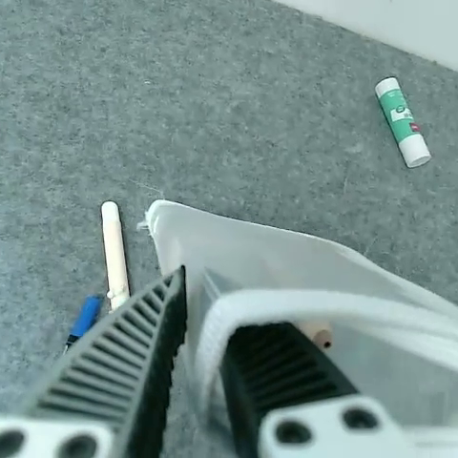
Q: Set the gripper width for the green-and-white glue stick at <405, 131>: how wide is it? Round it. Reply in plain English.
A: The breadth of the green-and-white glue stick at <405, 131> is about 2 centimetres.
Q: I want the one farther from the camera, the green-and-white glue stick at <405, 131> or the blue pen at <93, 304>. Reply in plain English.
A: Ranking the green-and-white glue stick at <405, 131> and the blue pen at <93, 304> by depth, the farther comes out as the green-and-white glue stick.
